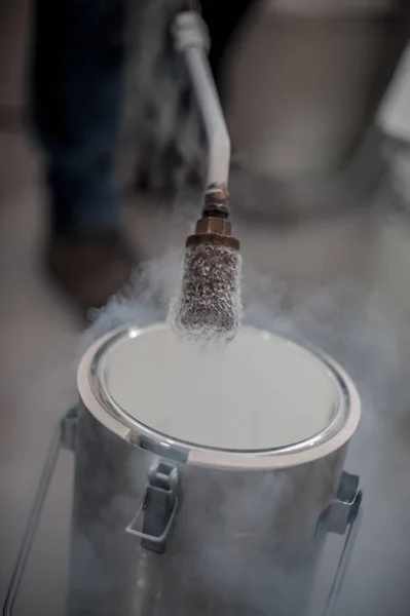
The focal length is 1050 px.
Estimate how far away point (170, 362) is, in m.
0.81
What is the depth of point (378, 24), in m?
1.21
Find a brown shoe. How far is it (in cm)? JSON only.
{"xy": [89, 267], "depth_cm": 134.3}
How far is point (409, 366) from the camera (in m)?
0.98
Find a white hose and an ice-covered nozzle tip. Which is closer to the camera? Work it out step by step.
White hose: at (205, 93), depth ~ 83.1 cm
Ice-covered nozzle tip: at (209, 290), depth ~ 73.2 cm
Comparison: 73.2 < 83.1
Closer: ice-covered nozzle tip
